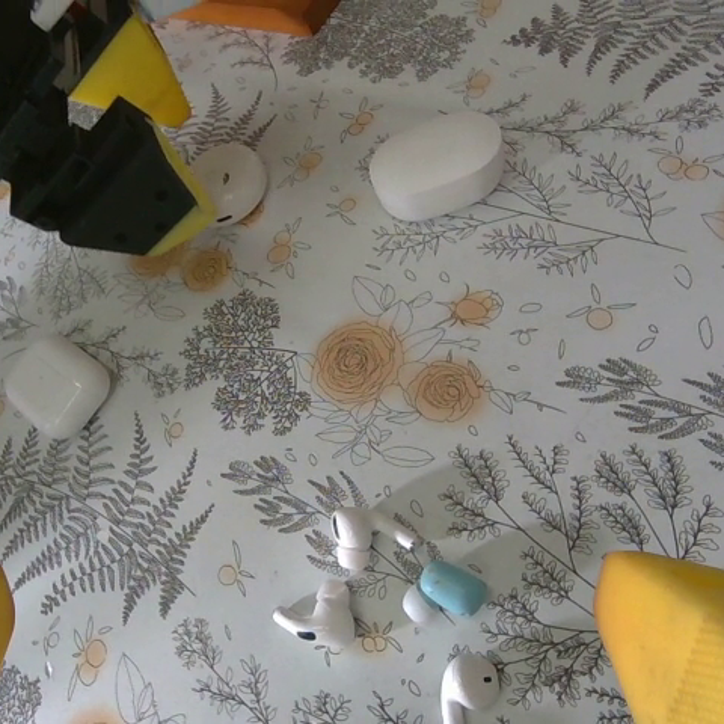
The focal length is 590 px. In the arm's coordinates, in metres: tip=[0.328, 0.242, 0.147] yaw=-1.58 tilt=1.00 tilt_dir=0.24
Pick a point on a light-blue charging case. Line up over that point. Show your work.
Light-blue charging case: at (456, 589)
Spot straight below the gripper: (443, 641)
Gap right in the picture ≈ 0.009 m
Gap up in the picture ≈ 0.014 m
Picture right, in the arm's axes = (cos(yaw), sin(yaw)) = (cos(-1.58), sin(-1.58)) = (-0.009, -1.000)
Picture up, in the arm's axes = (-sin(yaw), cos(yaw)) = (1.000, -0.009)
Move = gap right × picture right + gap up × picture up = 0.009 × (-0.009, -1.000) + 0.014 × (1.000, -0.009) = (0.014, -0.009) m
Target = tip + move = (0.328, 0.242) + (0.014, -0.009) = (0.342, 0.233) m
Distance to move = √(0.014² + (-0.009)²) = 0.017 m
Lined up before moving (within 0.02 m)? 0.017 < 0.02, so yes
